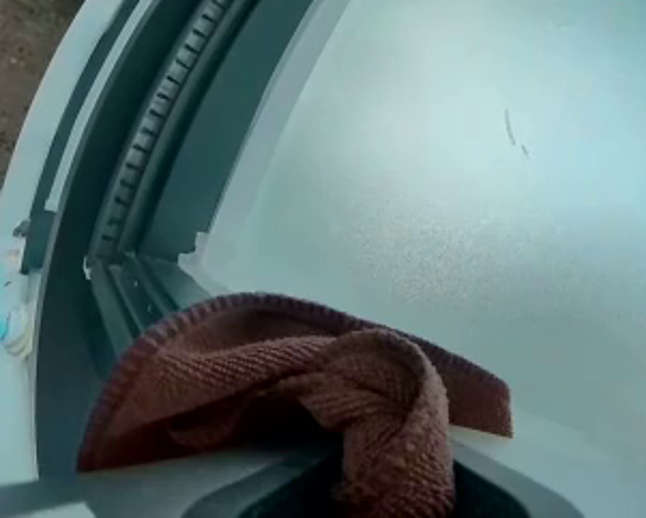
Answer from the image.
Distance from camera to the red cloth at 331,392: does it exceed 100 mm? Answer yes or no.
No

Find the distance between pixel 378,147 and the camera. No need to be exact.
188 mm

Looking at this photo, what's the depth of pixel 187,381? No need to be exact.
85 mm

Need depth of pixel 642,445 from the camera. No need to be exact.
73 mm

